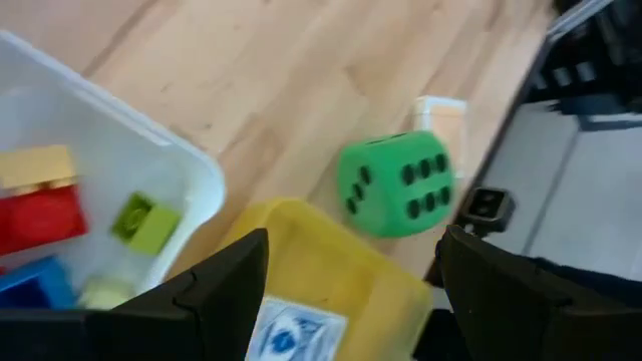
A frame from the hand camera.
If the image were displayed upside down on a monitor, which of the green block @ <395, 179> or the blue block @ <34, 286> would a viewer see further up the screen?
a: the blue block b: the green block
a
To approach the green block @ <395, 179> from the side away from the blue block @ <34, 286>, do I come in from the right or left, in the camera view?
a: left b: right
b
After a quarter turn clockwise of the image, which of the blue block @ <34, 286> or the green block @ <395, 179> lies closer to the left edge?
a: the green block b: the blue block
b
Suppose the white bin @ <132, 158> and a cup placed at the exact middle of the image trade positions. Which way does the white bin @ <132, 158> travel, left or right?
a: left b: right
b
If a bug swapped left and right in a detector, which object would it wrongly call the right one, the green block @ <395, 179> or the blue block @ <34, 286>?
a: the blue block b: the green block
a
